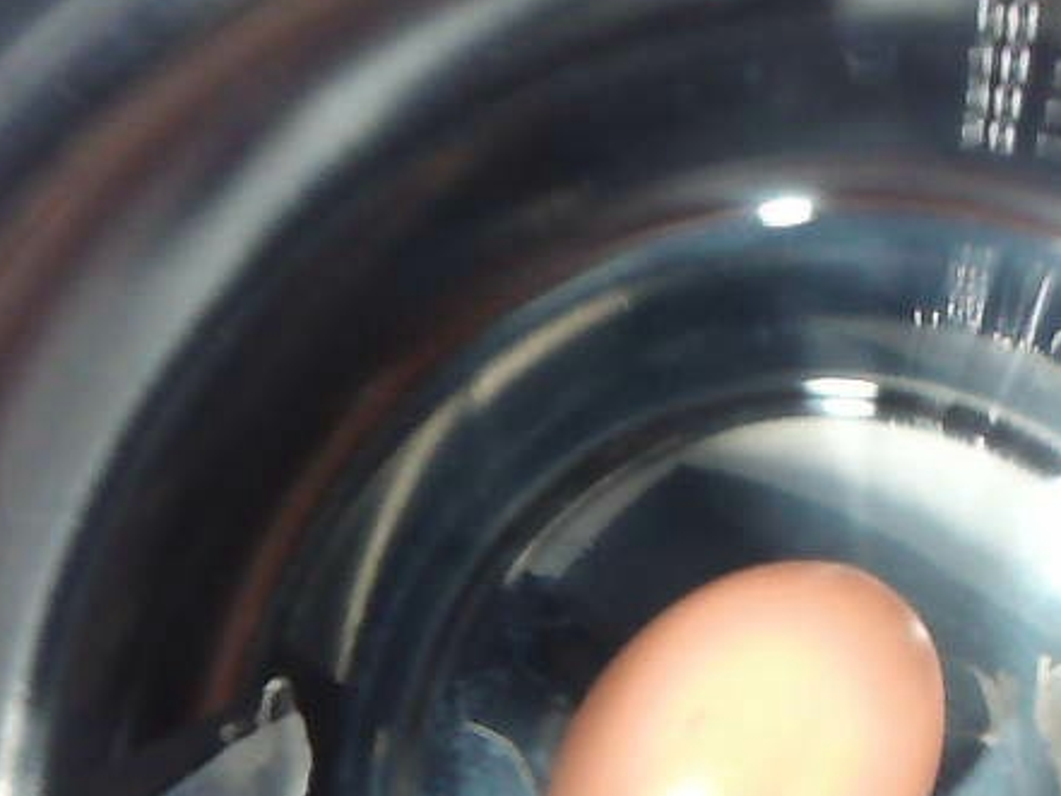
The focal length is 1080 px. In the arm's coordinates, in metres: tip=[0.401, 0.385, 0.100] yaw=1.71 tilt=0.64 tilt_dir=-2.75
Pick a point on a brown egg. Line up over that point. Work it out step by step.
Brown egg: pixel (749, 758)
Where the gripper would land: (684, 713)
Offset right in the image ≈ 0.009 m
Offset up in the image ≈ -0.005 m
Image right, in the arm's axes = (cos(yaw), sin(yaw)) = (cos(1.71), sin(1.71)) = (-0.139, 0.990)
Image up, in the arm's axes = (-sin(yaw), cos(yaw)) = (-0.990, -0.139)
Move = offset right × image right + offset up × image up = 0.009 × (-0.139, 0.990) + (-0.005) × (-0.990, -0.139) = (0.004, 0.010) m
Target = tip + move = (0.401, 0.385) + (0.004, 0.010) = (0.405, 0.395) m
Distance to move = √(0.004² + 0.010²) = 0.011 m
Already lined up (within 0.02 m)? 0.011 < 0.02, so yes
